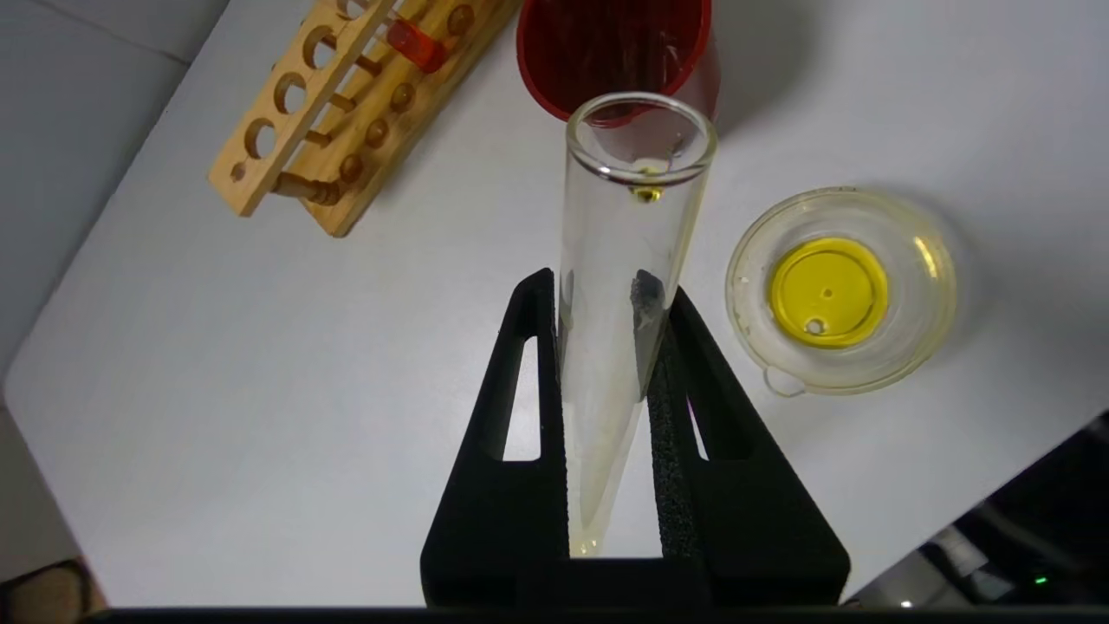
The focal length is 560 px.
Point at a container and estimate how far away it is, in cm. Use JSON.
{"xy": [923, 261], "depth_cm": 25.4}
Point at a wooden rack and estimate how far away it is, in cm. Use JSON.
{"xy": [295, 130], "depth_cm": 29.1}
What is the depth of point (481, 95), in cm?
34.7
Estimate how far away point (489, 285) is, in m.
0.343
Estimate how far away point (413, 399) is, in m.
0.363
